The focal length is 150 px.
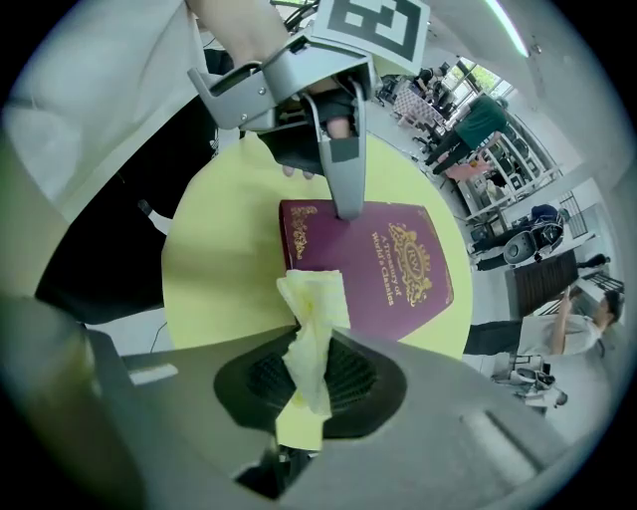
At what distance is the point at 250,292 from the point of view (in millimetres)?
150

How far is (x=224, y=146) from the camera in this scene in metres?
1.06

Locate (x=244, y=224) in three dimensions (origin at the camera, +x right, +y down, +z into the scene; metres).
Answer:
(-0.085, -0.032, 0.169)

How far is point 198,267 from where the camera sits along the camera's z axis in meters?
0.14

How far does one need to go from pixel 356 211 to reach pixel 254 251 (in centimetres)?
11.9

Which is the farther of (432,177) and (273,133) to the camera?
(432,177)

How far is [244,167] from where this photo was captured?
0.19 meters

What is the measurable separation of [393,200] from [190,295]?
0.34 meters

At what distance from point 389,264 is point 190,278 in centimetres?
21.6

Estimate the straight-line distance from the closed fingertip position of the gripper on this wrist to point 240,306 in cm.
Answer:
8.0

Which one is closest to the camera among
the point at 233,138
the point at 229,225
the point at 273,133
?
the point at 273,133

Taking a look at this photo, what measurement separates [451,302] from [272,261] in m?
0.25

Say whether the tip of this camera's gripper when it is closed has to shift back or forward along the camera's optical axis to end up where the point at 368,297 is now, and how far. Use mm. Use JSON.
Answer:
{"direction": "forward", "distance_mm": 25}

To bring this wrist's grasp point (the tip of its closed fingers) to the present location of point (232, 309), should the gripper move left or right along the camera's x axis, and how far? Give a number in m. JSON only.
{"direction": "left", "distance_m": 0.079}

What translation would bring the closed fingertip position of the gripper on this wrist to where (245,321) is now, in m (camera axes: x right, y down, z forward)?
(-0.065, 0.020, 0.034)

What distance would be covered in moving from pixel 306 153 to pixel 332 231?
8.3cm

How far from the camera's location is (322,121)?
8.3 cm

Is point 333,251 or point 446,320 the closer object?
point 333,251

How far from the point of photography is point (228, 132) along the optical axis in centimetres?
109.9

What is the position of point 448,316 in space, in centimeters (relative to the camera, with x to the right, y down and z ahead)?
(26.3, 12.8, 22.4)

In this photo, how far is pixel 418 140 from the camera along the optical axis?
230.6 cm

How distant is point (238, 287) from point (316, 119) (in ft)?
0.54

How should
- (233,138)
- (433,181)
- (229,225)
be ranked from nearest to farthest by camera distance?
(229,225), (233,138), (433,181)

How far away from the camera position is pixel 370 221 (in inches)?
6.21

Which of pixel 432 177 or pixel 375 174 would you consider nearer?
pixel 375 174

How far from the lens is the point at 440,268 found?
0.569 feet

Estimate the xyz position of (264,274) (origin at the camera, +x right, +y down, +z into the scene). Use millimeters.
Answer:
(-56, 25, 159)
